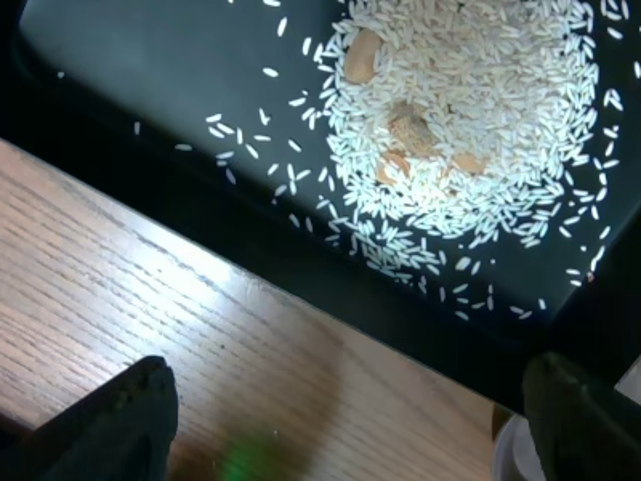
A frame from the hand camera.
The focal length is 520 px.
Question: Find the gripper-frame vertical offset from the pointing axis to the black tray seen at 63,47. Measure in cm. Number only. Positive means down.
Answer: -3.8

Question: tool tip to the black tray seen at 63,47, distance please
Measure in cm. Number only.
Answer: 17.1

